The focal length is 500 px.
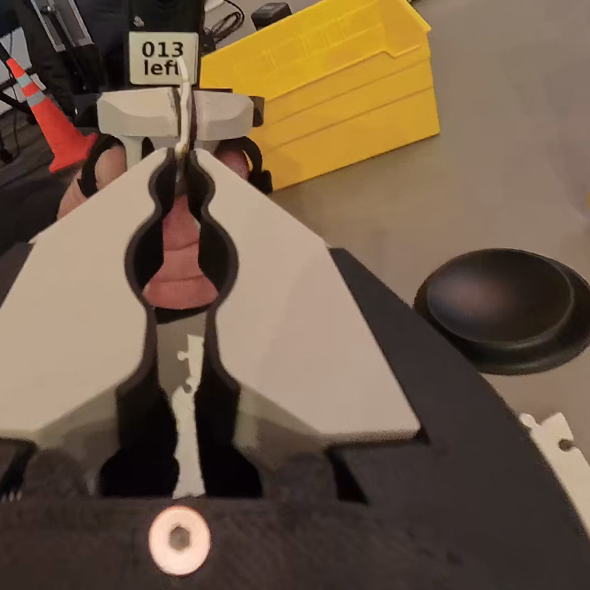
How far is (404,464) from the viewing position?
7.0 centimetres

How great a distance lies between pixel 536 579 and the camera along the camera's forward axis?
6.5cm

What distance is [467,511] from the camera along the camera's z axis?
0.07m

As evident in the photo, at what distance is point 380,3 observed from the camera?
1.781 ft

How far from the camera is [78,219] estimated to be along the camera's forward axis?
0.305 ft

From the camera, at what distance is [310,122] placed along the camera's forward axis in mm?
438

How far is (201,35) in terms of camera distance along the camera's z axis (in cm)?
25.3

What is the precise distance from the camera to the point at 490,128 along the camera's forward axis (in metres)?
0.45

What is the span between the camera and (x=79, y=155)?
2.60 metres

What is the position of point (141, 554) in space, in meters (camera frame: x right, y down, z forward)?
(-0.016, 0.025, 0.052)

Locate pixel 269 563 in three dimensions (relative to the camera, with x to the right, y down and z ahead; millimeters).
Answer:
(-4, 25, 55)
